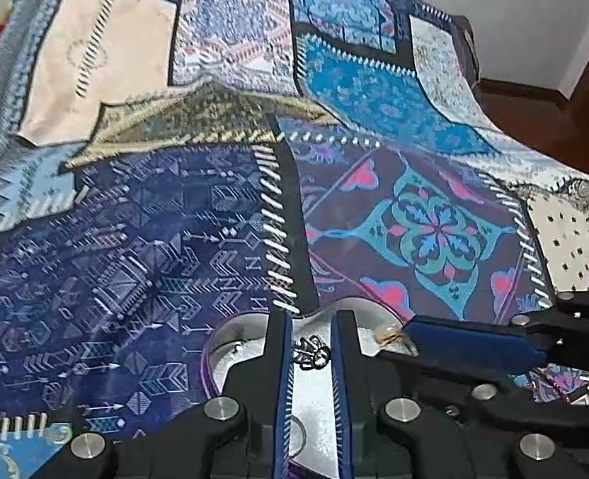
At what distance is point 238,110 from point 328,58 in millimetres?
293

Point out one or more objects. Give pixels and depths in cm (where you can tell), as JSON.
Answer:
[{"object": "small silver ornament", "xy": [312, 353]}, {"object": "patchwork bedspread", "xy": [143, 270], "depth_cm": 22.0}]

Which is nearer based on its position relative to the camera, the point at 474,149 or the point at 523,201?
the point at 523,201

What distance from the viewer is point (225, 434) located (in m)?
0.075

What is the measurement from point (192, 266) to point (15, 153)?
0.231 m

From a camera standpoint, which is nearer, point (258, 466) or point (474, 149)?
point (258, 466)

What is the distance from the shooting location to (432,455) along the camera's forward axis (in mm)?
68

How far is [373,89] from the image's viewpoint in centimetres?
60.3

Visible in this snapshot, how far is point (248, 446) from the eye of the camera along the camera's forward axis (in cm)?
7.5

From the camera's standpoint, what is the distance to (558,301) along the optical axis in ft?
0.506

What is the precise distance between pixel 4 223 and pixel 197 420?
269 mm

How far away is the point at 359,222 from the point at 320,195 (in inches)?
1.22

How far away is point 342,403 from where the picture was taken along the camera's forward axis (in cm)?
9.0

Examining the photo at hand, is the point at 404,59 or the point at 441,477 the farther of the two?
the point at 404,59

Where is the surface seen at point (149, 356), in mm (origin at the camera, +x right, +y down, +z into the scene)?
(-72, 58, 203)

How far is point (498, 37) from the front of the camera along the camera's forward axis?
5.318ft

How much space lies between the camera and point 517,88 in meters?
1.871

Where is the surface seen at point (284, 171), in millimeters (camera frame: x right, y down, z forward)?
(-7, -44, 283)
